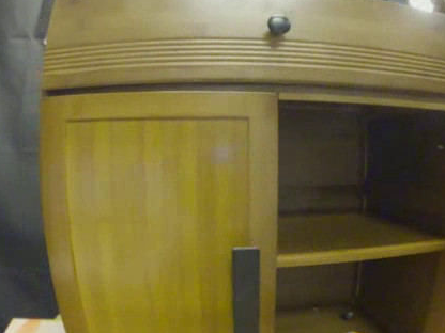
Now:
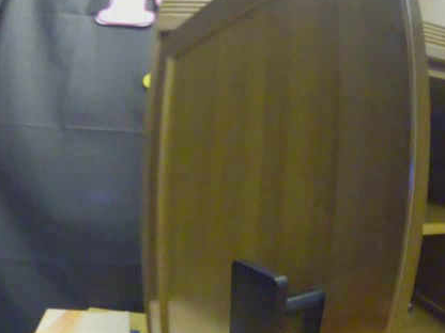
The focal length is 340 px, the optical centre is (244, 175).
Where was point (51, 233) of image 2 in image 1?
[17, 248]
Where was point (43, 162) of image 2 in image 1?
[4, 184]
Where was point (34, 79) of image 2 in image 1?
out of view
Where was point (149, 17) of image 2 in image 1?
hidden
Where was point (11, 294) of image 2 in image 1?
out of view
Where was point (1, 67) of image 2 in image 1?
out of view
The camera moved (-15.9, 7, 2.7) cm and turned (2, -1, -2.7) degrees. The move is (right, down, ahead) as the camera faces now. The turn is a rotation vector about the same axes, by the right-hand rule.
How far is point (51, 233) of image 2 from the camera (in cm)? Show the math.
Same point in image 1: (17, 248)
Lens distortion: too large to triangulate
Depth ≈ 86.1 cm
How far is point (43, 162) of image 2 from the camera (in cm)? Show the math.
Same point in image 1: (4, 184)
Lens distortion: too large to triangulate
Depth ≈ 86.1 cm
